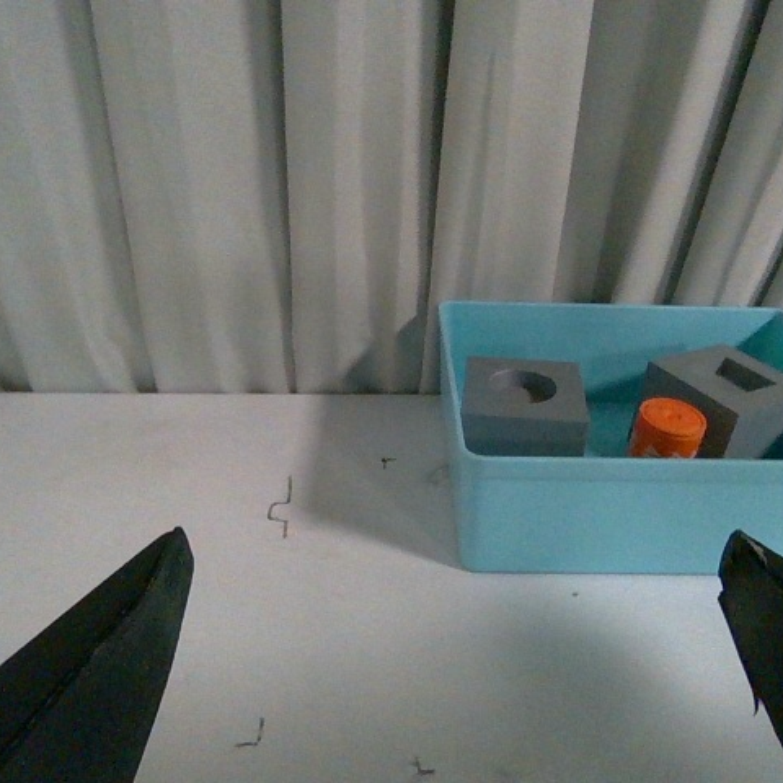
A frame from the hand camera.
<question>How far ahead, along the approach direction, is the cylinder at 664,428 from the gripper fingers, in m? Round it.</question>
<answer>0.30</answer>
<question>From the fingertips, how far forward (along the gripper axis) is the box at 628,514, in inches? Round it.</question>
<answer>9</answer>
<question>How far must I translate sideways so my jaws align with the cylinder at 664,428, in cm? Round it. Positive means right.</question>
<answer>+19</answer>
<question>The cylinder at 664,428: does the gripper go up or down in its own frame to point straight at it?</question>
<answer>down</answer>
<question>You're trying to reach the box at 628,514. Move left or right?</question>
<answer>right</answer>
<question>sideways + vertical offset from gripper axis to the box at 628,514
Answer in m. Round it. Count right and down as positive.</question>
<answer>+0.14, +0.19</answer>
